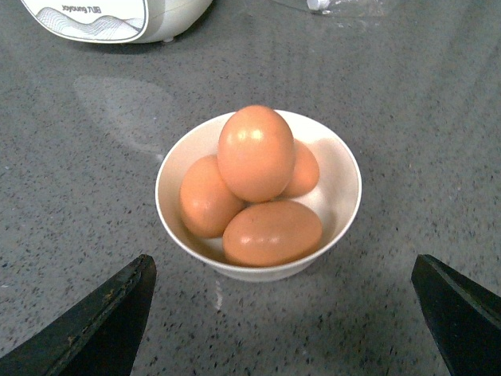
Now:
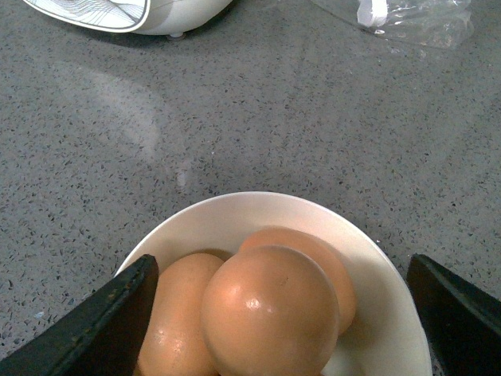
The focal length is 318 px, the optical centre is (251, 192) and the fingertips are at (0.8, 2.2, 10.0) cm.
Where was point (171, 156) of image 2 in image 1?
[181, 118]
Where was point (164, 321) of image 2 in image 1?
[195, 194]
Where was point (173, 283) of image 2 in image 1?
[195, 177]
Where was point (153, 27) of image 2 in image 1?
[151, 34]
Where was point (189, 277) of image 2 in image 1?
[206, 169]
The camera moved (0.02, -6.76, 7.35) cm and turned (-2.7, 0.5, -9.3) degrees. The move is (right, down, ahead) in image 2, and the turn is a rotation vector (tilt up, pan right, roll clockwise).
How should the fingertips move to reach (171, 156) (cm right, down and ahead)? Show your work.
In image 1: (181, 118)
Lens distortion: small
With the camera's turn undone = (181, 118) rotated by (2.7, -0.5, 9.3) degrees = (191, 91)
Shift in y = 91 − 156 = -65 px
Pixels from centre = 91 − 192 = -101 px
Depth = (focal length × move down − pixels from centre × move ahead) ÷ shift = (318 × (-6.76) − (-101) × 7.35) ÷ (-65) = (-2149.68 − (-742.35)) ÷ (-65) = -1407.33 ÷ (-65) = 21.7 cm
Right of the camera = (x − centre x) × depth ÷ focal length = (171 − 251) × 21.7 ÷ 318 = -5.5 cm
Down from the camera = (y − centre y) × depth ÷ focal length = (156 − 192) × 21.7 ÷ 318 = -2.5 cm
From the fingertips = (right, down, depth) − fingertips = (-5.5, -2.5, 21.7) − (0.8, 2.2, 10.0) = (-6.3, -4.7, 11.7) cm
Between the fingers? no
